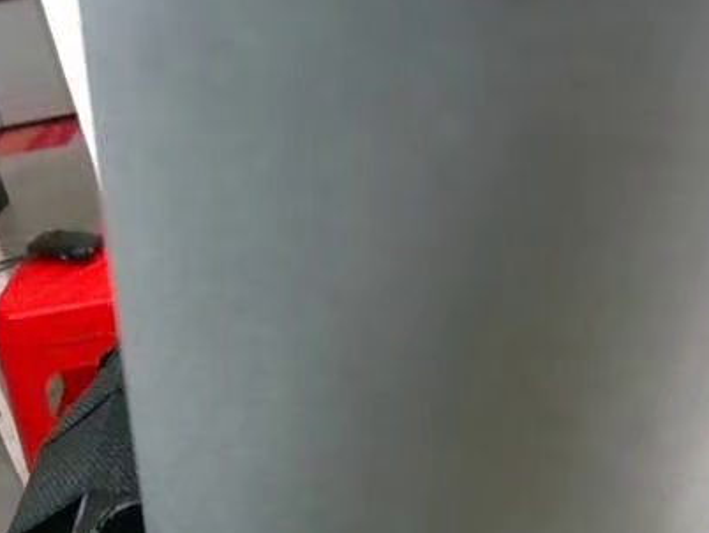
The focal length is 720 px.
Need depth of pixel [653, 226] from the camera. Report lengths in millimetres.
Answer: 48 mm
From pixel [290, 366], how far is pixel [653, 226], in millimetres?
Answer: 26 mm
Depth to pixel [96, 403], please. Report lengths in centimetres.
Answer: 7.7 cm
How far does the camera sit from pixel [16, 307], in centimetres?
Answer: 97.9 cm
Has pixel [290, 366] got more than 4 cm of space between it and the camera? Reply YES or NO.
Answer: YES
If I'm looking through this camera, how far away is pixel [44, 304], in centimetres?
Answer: 98.3 cm
